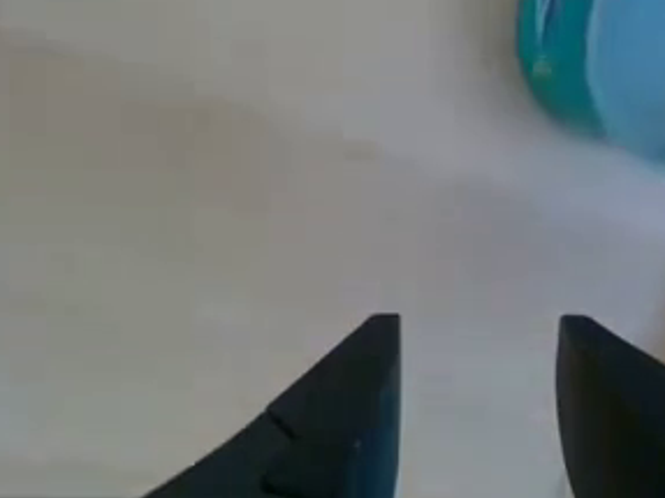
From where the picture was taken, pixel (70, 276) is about 177 mm away.
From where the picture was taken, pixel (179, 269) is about 183 mm away.
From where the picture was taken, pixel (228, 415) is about 199 mm away.
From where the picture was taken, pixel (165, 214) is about 177 mm away.
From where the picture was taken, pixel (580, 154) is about 199 mm away.
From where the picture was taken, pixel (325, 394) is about 76 mm away.
